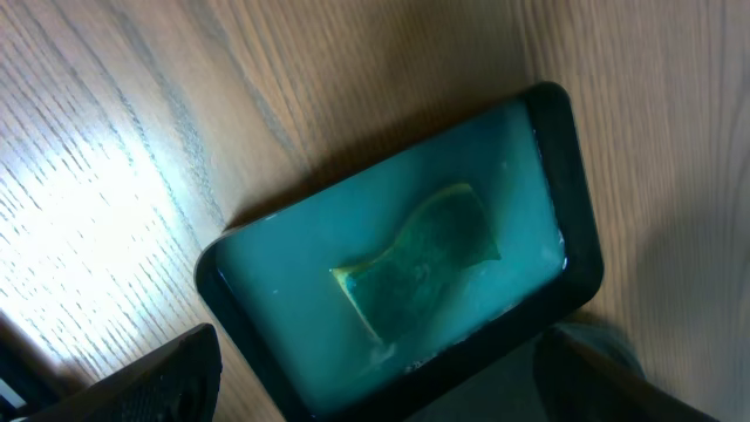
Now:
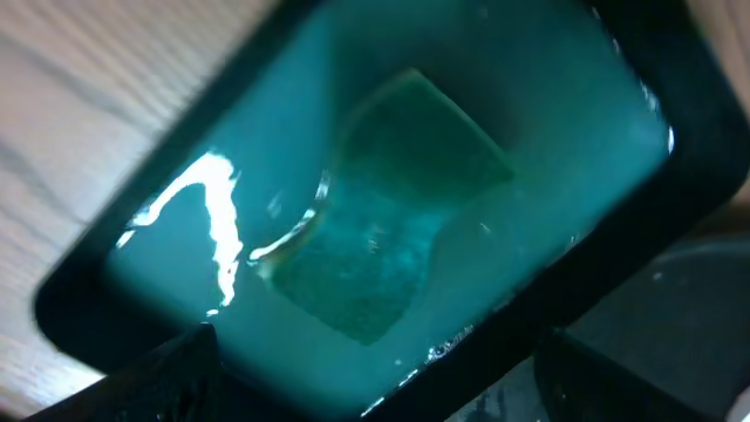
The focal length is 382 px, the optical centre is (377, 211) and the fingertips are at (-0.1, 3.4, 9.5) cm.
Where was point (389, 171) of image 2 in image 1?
[443, 236]
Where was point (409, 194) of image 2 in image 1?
[448, 252]
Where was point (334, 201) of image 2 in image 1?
[403, 244]
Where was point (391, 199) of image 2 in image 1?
[441, 251]
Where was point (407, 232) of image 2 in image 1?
[436, 274]
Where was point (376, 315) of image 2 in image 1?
[400, 324]
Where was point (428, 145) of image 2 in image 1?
[463, 227]
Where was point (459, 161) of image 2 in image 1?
[476, 240]
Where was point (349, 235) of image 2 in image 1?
[406, 267]
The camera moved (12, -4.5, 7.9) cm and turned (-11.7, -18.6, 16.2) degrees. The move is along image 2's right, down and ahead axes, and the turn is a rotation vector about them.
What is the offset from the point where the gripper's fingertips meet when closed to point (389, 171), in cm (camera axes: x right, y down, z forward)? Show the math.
Match in image 1: (443, 236)
Lens distortion: small
Corrected for the turn = (443, 236) rotated by (11.7, 18.6, -16.2) degrees = (577, 115)
Disparity in x = 577 - 389 = 188 px
Pixels from centre = 577 - 377 = 200 px
Depth = (focal length * move right - pixels from centre * move ahead) / disparity = (382 * 12 - 200 * 7.9) / 188 = (4584 - 1580) / 188 = 3004 / 188 = 16.0 cm
Right of the camera = (x - centre x) * depth / focal length = (389 - 377) * 16.0 / 382 = 0.5 cm
Down from the camera = (y - centre y) * depth / focal length = (171 - 211) * 16.0 / 382 = -1.7 cm
Offset = (right, down, depth) - fingertips = (0.5, -1.7, 16.0) - (-0.1, 3.4, 9.5) = (0.6, -5.1, 6.5) cm
Between the fingers? no
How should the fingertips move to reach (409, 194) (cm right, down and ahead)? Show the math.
Match in image 1: (448, 252)
Lens distortion: small
Corrected for the turn = (448, 252) rotated by (11.7, 18.6, -16.2) degrees = (588, 131)
Disparity in x = 588 - 409 = 179 px
Pixels from centre = 588 - 377 = 211 px
Depth = (focal length * move right - pixels from centre * move ahead) / disparity = (382 * 12 - 211 * 7.9) / 179 = (4584 - 1666.9) / 179 = 2917.1 / 179 = 16.3 cm
Right of the camera = (x - centre x) * depth / focal length = (409 - 377) * 16.3 / 382 = 1.4 cm
Down from the camera = (y - centre y) * depth / focal length = (194 - 211) * 16.3 / 382 = -0.7 cm
Offset = (right, down, depth) - fingertips = (1.4, -0.7, 16.3) - (-0.1, 3.4, 9.5) = (1.5, -4.1, 6.8) cm
Between the fingers? no
